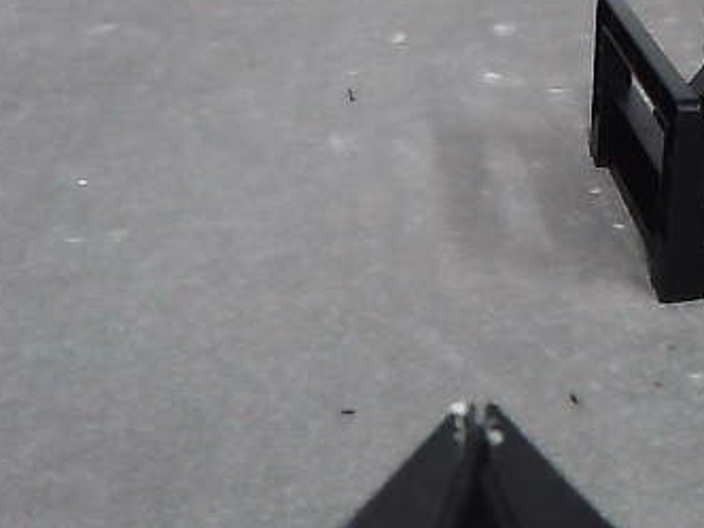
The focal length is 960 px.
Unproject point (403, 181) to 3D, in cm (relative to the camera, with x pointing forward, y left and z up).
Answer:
(43.3, -2.3, 3.7)

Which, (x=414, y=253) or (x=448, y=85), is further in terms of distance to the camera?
(x=448, y=85)

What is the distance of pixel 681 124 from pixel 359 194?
16.3 cm

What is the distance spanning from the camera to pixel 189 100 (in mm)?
524

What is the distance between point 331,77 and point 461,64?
72 millimetres

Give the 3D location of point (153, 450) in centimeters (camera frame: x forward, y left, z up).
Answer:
(31.1, 6.1, -5.8)

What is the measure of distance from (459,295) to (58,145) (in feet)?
0.780

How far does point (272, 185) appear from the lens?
441 millimetres

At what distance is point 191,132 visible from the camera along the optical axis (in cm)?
49.2

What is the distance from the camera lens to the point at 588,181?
0.417 meters

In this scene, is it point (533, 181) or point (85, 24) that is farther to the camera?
point (85, 24)

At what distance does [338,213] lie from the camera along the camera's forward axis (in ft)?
1.365

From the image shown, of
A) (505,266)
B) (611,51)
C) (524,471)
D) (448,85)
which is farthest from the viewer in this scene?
(448,85)

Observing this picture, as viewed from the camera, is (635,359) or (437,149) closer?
(635,359)

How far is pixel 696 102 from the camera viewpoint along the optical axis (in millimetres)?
298

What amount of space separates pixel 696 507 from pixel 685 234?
0.101 metres

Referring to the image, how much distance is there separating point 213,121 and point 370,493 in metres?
0.268

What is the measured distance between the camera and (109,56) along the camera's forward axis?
589mm

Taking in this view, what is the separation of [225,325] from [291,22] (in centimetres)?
30.7

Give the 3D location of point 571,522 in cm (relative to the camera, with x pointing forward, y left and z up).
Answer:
(9.4, -2.2, -2.6)

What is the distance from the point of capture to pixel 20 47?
612 mm

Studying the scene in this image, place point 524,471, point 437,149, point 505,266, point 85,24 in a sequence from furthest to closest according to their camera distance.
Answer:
1. point 85,24
2. point 437,149
3. point 505,266
4. point 524,471

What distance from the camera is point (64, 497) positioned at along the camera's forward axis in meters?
0.299
